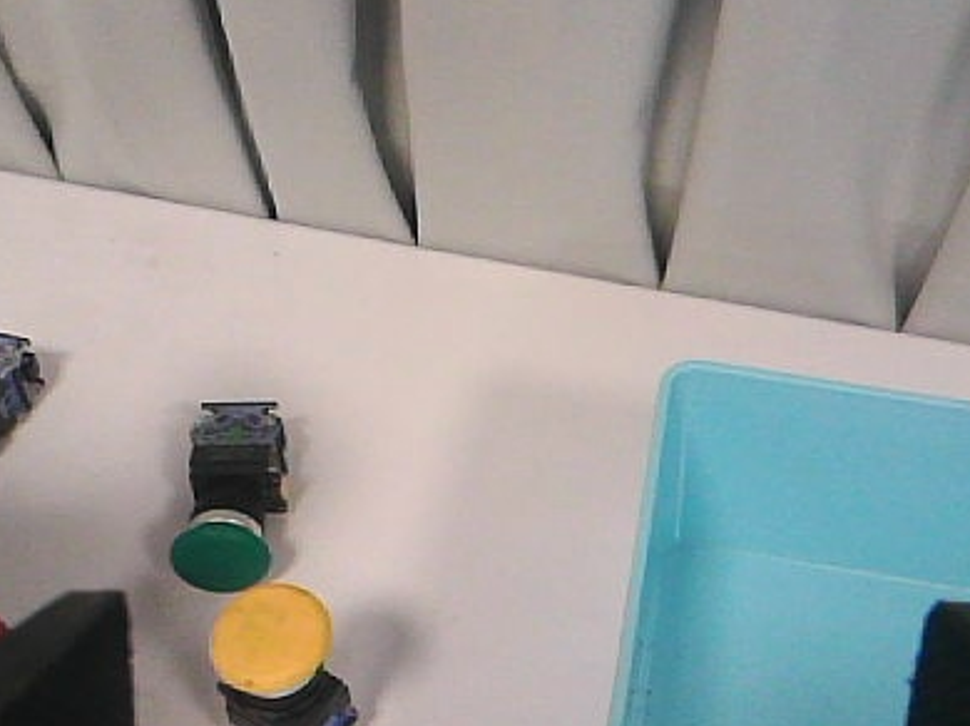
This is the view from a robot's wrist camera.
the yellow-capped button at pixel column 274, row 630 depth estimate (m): 0.392
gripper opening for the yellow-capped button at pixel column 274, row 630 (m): 0.037
